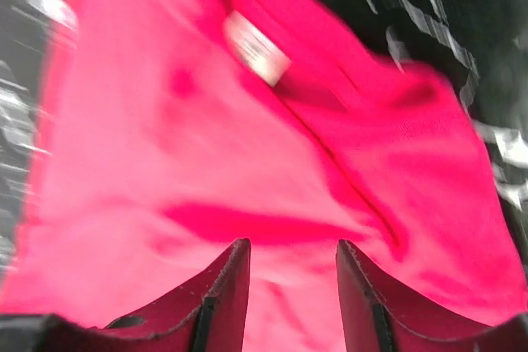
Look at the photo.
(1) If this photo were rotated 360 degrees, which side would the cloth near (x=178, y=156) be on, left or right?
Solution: Left.
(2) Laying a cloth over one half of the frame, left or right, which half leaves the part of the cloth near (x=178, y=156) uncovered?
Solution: Right.
